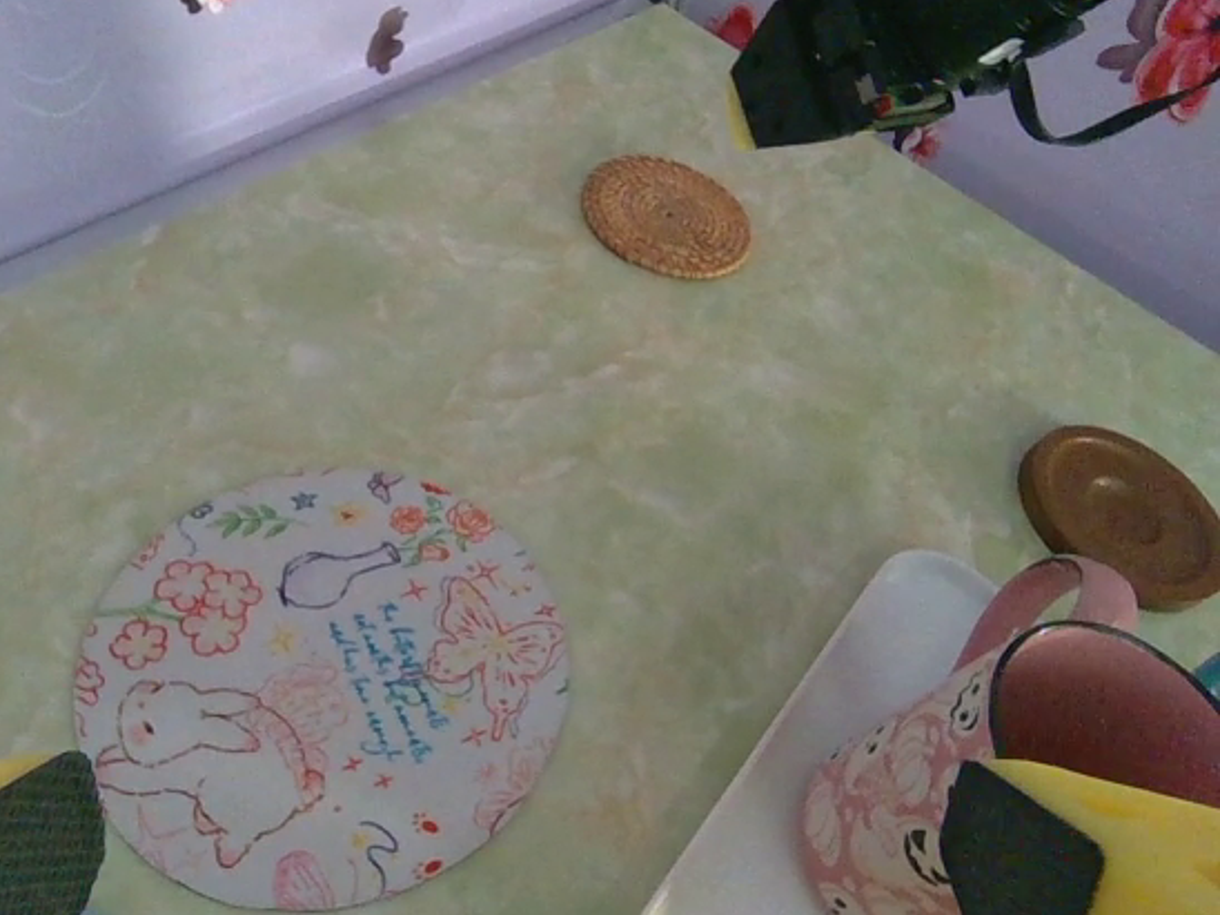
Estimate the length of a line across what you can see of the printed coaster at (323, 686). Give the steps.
Actual span ~ 16.9 cm
Opposite edges: (245, 487), (400, 891)
Span in the image = sqrt((400 - 245)**2 + (891 - 487)**2) = 433 px
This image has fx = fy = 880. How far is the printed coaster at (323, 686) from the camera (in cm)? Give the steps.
Distance = focal length * actual span / span in the image = 880 * 16.9 / 433 = 34.3 cm
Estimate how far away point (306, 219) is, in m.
0.470
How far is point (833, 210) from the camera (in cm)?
57.3
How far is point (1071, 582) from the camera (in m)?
0.287
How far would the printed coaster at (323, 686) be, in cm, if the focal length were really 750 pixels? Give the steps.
Distance = focal length * actual span / span in the image = 750 * 16.9 / 433 = 29.3 cm
